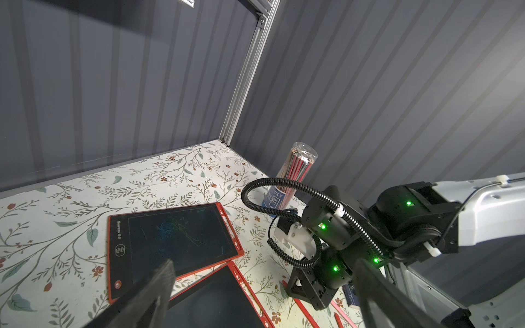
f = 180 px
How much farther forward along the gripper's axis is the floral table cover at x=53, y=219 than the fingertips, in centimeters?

16.3 centimeters

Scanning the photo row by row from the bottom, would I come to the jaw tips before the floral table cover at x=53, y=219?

yes

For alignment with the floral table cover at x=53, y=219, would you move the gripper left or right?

left

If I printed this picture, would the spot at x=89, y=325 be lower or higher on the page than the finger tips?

lower

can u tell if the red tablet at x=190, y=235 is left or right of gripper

left

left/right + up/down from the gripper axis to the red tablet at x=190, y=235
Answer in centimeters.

left: 14.4 centimeters / down: 19.9 centimeters

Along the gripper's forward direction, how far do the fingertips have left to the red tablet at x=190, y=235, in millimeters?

206 millimeters

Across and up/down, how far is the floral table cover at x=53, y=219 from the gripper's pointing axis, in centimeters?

left: 33.4 centimeters / down: 11.9 centimeters

